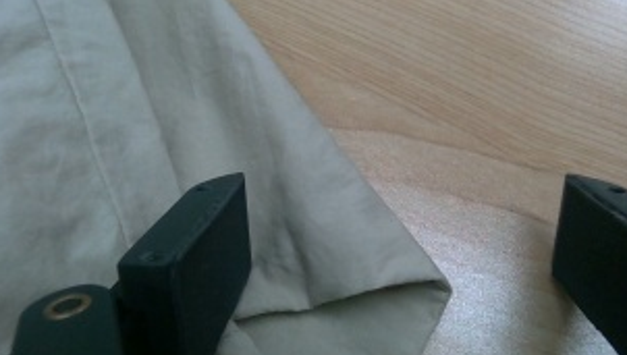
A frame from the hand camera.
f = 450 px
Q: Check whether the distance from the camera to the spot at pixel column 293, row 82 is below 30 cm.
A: yep
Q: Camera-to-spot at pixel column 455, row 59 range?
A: ~12.7 cm
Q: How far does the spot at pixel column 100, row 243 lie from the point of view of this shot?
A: ~10.2 cm
